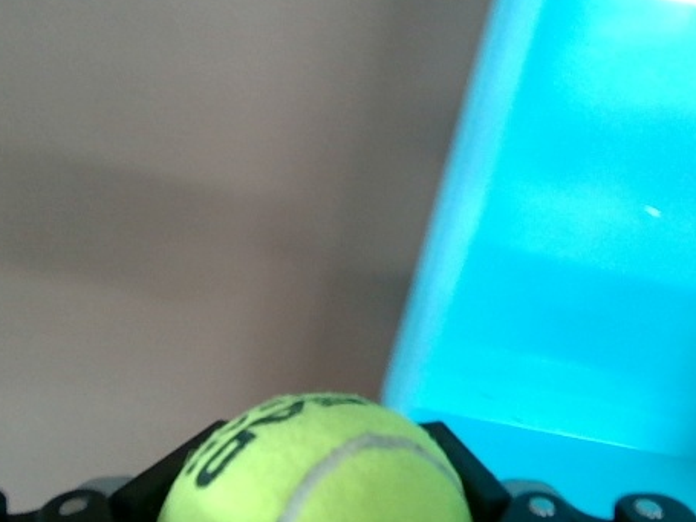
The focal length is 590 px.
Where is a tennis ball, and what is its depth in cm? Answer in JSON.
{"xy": [320, 490], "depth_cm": 10.0}
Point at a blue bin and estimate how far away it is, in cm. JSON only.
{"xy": [634, 314], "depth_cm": 33.8}
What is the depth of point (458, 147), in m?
0.293
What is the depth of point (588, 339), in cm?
34.3
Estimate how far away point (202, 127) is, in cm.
28.7
